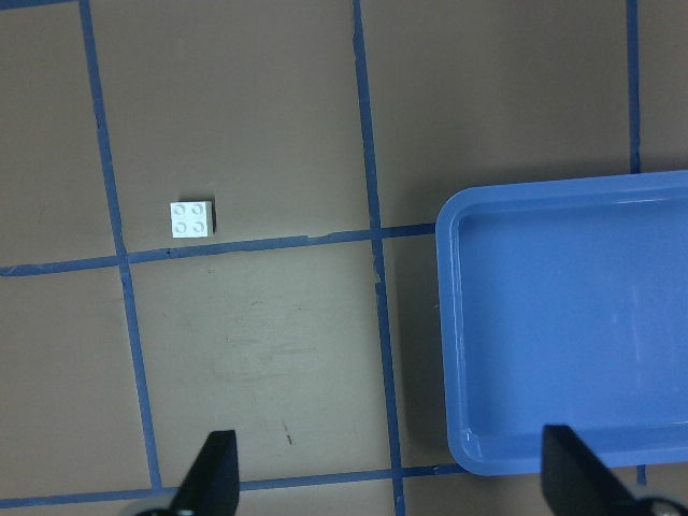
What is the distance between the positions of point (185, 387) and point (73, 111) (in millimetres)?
279

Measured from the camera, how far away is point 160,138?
459mm

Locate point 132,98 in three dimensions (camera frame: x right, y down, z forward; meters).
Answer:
(-0.196, -0.148, 0.456)

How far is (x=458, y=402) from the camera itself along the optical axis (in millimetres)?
447

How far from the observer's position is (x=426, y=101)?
451mm

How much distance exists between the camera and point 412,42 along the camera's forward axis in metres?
0.445

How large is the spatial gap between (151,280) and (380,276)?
0.218 meters

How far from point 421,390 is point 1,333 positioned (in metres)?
0.413

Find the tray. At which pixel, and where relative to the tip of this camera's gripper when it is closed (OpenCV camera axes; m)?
(571,323), offset (0.198, 0.002, 0.308)

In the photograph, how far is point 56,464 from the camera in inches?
19.68

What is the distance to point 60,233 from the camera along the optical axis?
472mm

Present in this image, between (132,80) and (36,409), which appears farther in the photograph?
(36,409)

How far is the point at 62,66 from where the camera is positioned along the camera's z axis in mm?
453

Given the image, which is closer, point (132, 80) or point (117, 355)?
point (132, 80)

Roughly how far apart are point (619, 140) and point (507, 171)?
0.103 meters

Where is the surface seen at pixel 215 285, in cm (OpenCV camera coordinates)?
(-12.5, 2.4, 47.5)

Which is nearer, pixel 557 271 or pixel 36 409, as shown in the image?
pixel 557 271

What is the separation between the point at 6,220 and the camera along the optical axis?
0.471 metres
